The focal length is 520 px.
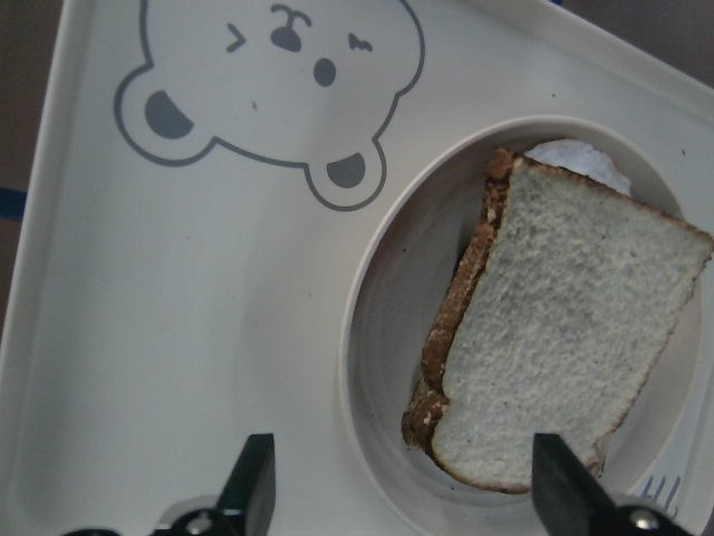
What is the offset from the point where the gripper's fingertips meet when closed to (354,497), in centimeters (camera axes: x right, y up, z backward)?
(-1.5, -4.6, -7.6)

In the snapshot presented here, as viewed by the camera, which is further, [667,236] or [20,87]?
[667,236]

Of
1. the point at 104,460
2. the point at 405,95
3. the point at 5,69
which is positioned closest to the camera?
the point at 5,69

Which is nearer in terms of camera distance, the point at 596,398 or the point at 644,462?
the point at 596,398

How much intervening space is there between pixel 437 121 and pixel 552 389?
0.12 m

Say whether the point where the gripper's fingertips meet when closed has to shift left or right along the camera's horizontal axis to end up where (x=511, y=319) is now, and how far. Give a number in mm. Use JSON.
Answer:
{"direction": "right", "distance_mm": 48}

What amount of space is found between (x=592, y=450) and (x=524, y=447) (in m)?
0.04

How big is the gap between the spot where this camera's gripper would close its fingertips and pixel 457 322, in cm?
5.9

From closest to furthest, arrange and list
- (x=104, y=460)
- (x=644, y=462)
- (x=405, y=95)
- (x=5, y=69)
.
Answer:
1. (x=5, y=69)
2. (x=104, y=460)
3. (x=405, y=95)
4. (x=644, y=462)

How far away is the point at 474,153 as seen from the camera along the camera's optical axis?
0.728 ft

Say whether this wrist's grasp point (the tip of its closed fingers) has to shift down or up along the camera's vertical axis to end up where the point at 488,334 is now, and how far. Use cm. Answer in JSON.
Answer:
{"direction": "up", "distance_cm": 3.2}

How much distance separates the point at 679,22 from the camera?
0.894ft

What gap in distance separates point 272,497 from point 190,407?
0.07 metres

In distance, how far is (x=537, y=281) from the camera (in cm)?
20.3

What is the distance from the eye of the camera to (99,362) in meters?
0.19

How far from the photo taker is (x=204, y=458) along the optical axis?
0.21 meters

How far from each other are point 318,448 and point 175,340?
0.257ft

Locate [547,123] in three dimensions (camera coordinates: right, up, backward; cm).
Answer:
(8.1, 6.4, -22.5)

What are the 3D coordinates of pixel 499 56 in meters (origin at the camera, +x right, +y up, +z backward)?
(0.063, 0.096, -0.233)

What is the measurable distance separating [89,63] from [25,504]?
15.9 cm

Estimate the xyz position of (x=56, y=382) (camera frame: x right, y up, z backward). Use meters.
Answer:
(-0.109, -0.040, -0.186)

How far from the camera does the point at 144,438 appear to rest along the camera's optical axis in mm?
199

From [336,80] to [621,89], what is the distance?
15.0cm

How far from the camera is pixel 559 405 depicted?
0.22 m

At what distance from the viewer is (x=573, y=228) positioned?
0.20 m

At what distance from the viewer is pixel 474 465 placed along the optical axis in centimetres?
21.7

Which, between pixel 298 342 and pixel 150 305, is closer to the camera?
pixel 150 305
